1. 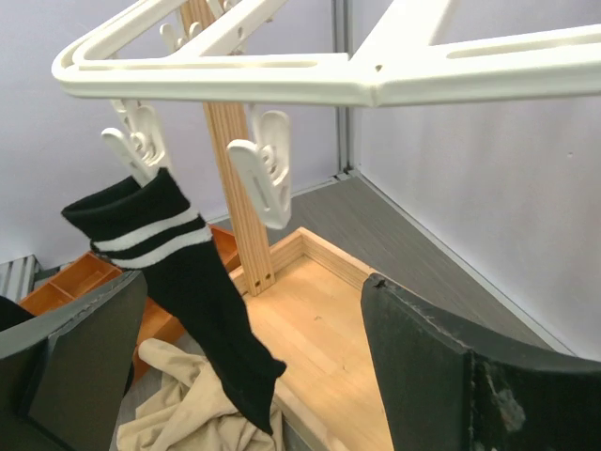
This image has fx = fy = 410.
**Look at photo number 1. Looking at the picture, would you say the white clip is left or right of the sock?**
Right

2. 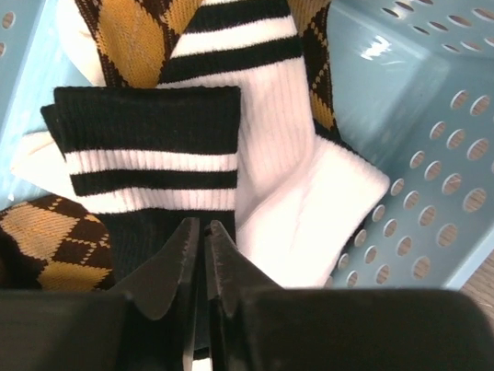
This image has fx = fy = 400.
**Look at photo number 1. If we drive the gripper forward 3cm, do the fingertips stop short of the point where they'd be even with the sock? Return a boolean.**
True

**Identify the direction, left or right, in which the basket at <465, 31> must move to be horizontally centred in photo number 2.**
Left

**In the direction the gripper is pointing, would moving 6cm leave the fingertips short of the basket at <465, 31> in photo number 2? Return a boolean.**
False

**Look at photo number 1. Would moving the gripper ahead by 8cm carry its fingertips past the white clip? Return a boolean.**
True

